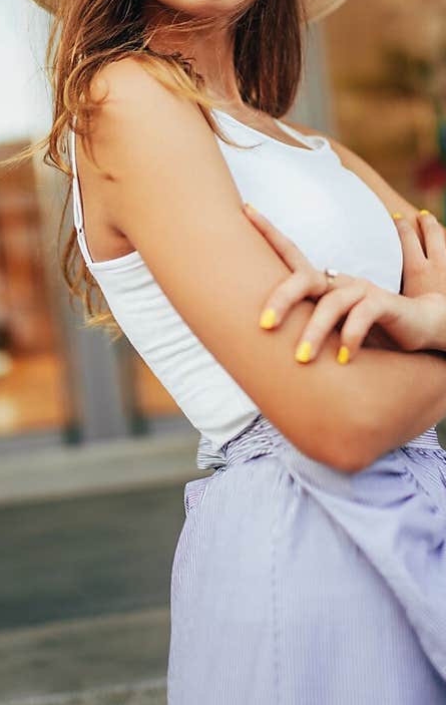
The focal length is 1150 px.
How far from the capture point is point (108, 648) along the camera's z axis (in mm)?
3011

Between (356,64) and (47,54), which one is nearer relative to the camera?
(47,54)

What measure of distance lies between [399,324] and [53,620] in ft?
7.66

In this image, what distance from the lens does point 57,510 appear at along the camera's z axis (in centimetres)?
471

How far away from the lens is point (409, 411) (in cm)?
115

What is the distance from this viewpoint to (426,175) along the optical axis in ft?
20.9

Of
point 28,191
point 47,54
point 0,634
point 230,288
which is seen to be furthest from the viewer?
point 28,191

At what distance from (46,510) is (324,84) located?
276cm

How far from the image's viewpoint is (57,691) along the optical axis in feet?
9.18

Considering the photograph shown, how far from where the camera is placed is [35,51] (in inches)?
58.9

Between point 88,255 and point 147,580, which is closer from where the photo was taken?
point 88,255

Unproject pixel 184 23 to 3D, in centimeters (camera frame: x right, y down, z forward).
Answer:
(-4, -37, 126)

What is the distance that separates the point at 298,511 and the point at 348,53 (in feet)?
17.5

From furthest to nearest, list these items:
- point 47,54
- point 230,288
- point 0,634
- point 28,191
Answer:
point 28,191 → point 0,634 → point 47,54 → point 230,288

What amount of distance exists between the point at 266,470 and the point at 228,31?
547mm

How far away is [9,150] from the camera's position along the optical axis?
238 inches

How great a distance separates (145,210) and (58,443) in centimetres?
502

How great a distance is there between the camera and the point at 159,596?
3.37m

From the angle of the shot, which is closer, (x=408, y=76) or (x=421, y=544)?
(x=421, y=544)

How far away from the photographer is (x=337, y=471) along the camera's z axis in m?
1.19

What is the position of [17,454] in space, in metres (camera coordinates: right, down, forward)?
(-1.06, 0.52, 6.00)

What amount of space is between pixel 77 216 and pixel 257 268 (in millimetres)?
251

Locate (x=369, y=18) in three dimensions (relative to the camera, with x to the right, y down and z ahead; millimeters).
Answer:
(813, -1847, 6260)
